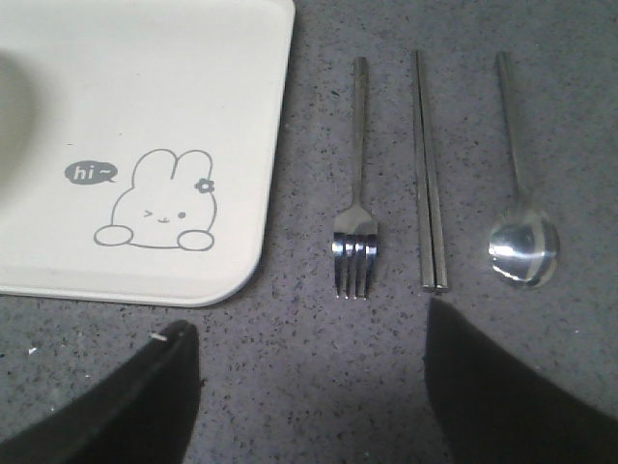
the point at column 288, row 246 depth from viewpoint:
10.5 in
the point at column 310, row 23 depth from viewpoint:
14.4 in
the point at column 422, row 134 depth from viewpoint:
12.0 in
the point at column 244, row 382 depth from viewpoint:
9.0 in
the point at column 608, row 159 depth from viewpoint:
11.6 in
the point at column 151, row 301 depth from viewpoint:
9.4 in
